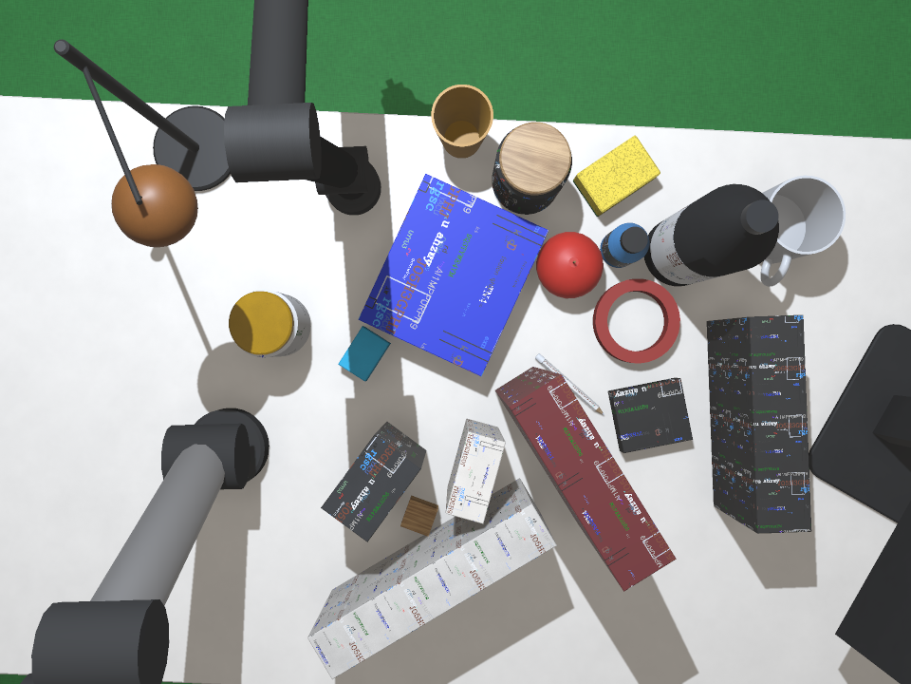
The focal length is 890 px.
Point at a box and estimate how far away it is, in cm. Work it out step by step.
Position in the image: (474, 471)
Edge pixels: (454, 465), (495, 476)
Span in the image = sqrt((495 - 454)^2 + (476 - 465)^2) = 42 px
True span: about 4.6 cm
Depth = focal length * true span / span in the image = 890 * 4.6 / 42 = 97.5 cm
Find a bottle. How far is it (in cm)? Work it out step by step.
Position in the image: (714, 237)
Edge pixels: (700, 198), (722, 275)
Span in the image = sqrt((722 - 700)^2 + (275 - 198)^2) = 80 px
True span: about 8.3 cm
Depth = focal length * true span / span in the image = 890 * 8.3 / 80 = 92.3 cm
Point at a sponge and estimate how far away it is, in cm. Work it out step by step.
Position in the image: (616, 176)
Edge pixels: (583, 197), (648, 154)
Span in the image = sqrt((648 - 583)^2 + (197 - 154)^2) = 78 px
True span: about 9.4 cm
Depth = focal length * true span / span in the image = 890 * 9.4 / 78 = 107.3 cm
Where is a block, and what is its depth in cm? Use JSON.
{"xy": [419, 516], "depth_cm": 109.8}
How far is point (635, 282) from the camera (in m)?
1.104
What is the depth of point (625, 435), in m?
1.097
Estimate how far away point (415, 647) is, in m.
1.126
